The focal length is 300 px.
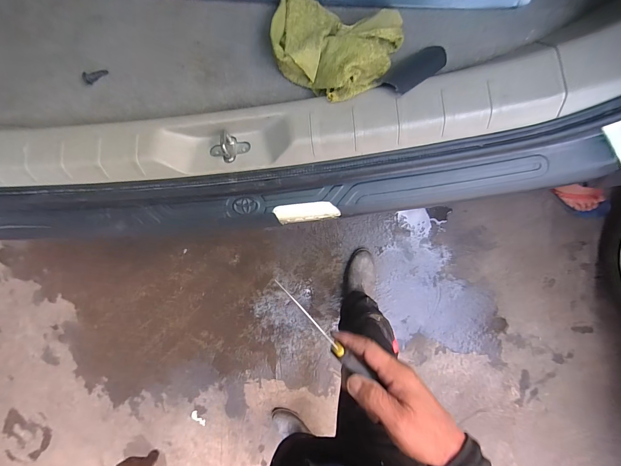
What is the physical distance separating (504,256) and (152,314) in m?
1.337

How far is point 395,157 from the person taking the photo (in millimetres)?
400

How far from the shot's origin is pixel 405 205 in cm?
46.4

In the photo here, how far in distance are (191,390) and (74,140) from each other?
108.1 cm

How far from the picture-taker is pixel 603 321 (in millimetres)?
1058

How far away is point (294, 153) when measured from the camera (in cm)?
39.7

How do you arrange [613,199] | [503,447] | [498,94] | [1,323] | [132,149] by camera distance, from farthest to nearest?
[1,323]
[503,447]
[613,199]
[132,149]
[498,94]

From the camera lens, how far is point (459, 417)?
1112mm

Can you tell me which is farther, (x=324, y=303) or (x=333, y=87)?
(x=324, y=303)

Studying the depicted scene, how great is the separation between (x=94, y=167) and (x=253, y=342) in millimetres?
899

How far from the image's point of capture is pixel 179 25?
445mm

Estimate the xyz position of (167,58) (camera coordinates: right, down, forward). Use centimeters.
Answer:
(-21.2, -25.8, 44.7)

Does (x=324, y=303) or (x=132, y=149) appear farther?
(x=324, y=303)

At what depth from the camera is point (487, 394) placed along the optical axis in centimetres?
110.5

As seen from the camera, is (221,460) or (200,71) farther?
(221,460)

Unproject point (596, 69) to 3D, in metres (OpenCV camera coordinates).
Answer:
(0.332, -0.190, 0.351)

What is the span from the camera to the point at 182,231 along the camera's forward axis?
1.182 meters

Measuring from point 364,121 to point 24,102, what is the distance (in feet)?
1.716

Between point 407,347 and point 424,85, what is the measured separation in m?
0.983

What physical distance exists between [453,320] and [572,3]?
961 mm

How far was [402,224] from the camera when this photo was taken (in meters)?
1.096

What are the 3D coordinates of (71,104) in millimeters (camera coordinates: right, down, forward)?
(-364, -196, 460)

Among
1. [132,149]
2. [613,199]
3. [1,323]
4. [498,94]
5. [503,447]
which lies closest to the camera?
[498,94]
